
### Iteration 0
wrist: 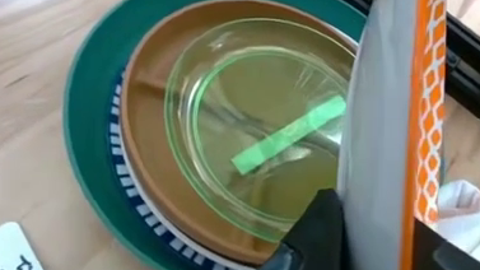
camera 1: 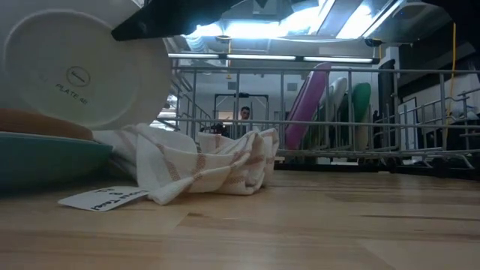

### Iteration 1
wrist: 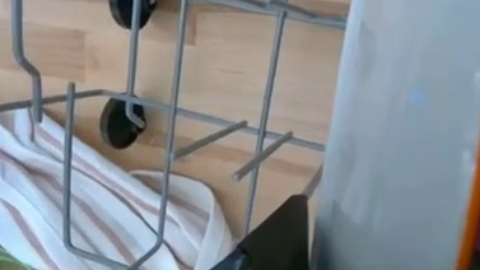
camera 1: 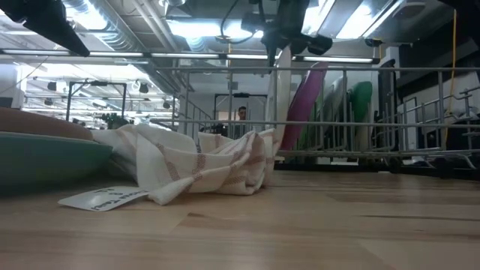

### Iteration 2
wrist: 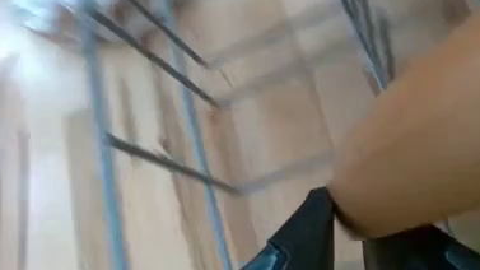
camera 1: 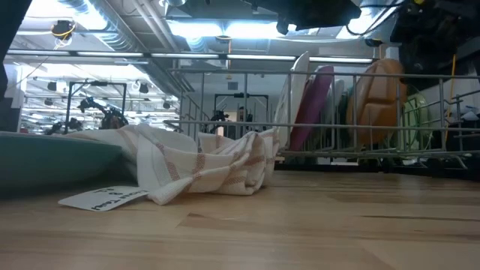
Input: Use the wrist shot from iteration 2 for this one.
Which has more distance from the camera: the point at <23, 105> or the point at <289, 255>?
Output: The point at <23, 105>
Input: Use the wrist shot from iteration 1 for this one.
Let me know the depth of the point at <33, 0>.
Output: 38.3 centimeters
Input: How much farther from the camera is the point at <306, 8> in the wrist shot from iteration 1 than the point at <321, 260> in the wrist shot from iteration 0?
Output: 22.6 centimeters
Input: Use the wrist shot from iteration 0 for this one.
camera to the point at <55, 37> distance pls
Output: 31.9 centimeters
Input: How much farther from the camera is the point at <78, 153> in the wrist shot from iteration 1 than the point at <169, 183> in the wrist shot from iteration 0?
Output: 13.2 centimeters
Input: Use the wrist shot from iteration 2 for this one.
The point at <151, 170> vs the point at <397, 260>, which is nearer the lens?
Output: The point at <397, 260>
